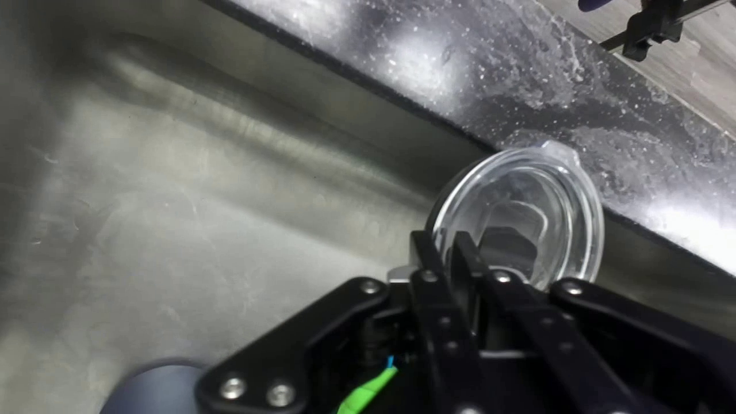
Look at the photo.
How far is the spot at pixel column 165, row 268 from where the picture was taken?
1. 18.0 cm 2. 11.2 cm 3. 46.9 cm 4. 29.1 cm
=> 4
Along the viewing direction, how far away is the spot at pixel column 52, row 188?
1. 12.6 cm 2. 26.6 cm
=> 2
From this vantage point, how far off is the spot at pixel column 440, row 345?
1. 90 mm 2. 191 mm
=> 1
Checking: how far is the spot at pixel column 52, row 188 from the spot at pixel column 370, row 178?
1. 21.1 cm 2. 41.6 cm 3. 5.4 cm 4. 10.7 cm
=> 1
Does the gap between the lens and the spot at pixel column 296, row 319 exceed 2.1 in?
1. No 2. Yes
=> 2
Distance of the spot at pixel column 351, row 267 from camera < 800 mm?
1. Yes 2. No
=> 1
